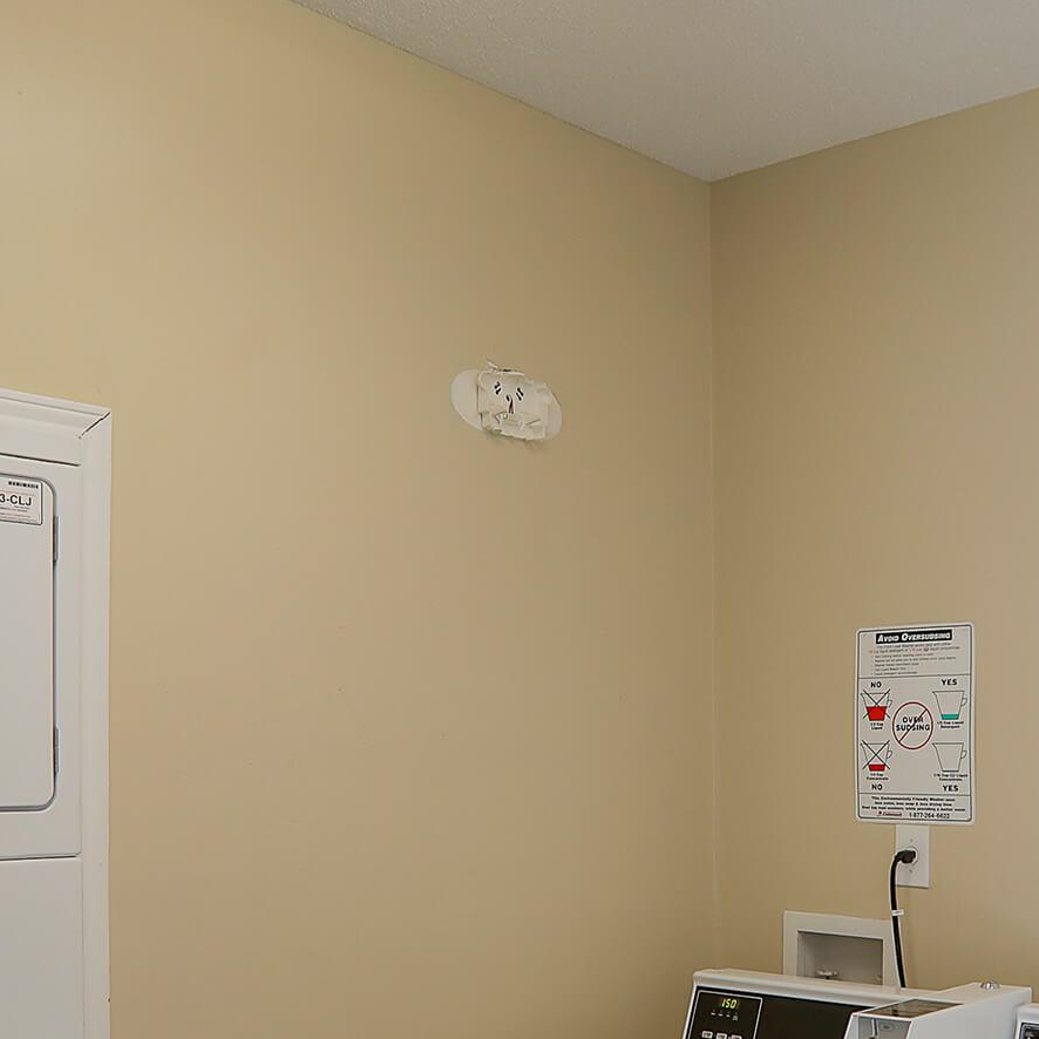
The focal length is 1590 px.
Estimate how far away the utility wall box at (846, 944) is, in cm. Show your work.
Edge pixels: (783, 944), (895, 953)
Physical span ≈ 23.6 cm
Span in the image = √((895 − 783)² + (953 − 944)²) = 112 px
Distance from the camera = focal length × physical span / span in the image = 1590 × 23.6 / 112 = 335.0 cm
